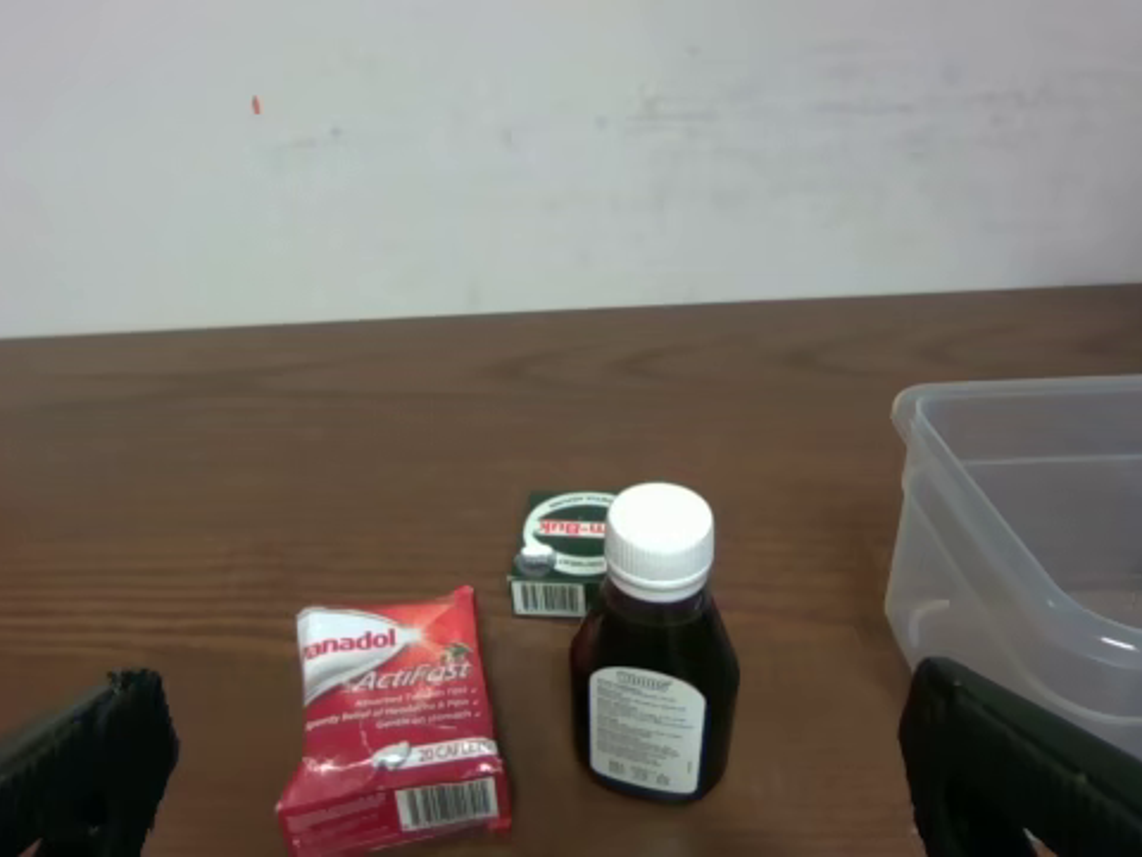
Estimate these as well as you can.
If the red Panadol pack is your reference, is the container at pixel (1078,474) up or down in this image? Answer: up
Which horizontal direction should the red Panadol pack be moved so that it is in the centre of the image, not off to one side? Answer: right
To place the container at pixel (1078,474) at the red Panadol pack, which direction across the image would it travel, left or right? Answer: left
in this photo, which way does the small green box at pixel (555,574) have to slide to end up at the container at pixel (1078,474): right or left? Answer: right
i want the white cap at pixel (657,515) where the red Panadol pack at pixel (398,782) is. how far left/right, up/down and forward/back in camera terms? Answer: left by 7.6 cm / down by 8.5 cm / forward by 2.2 cm
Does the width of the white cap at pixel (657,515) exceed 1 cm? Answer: yes
